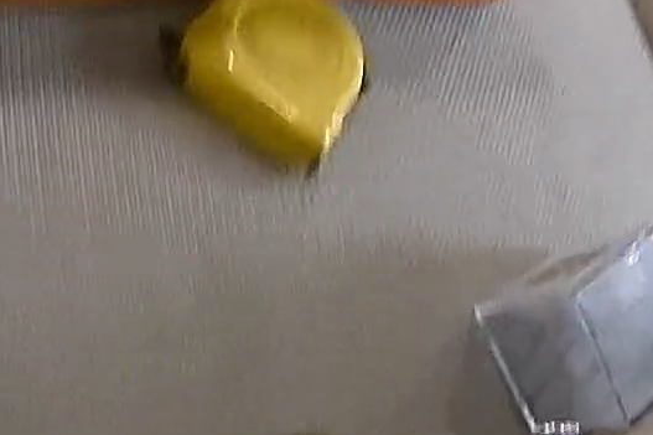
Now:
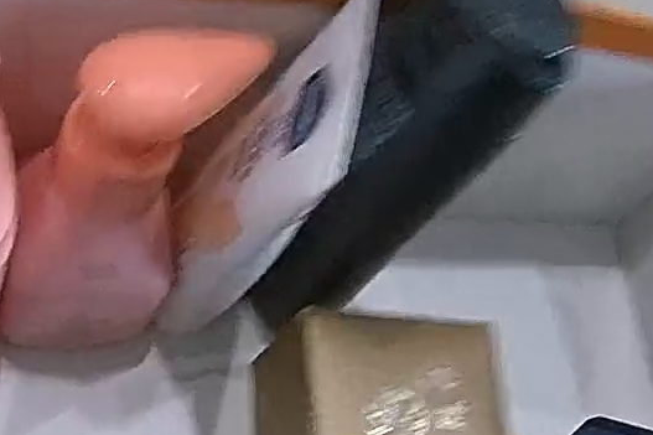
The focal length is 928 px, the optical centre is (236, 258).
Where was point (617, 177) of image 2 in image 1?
out of view
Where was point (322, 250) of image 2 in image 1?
out of view
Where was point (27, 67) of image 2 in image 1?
out of view
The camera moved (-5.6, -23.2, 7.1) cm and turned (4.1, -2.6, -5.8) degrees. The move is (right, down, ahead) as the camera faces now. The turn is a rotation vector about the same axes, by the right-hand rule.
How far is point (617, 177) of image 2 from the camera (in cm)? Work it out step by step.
Same point in image 1: out of view, so can't triangulate
Estimated depth ≈ 30.1 cm
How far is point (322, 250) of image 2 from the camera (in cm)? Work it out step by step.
Same point in image 1: out of view, so can't triangulate
Estimated depth ≈ 22.6 cm
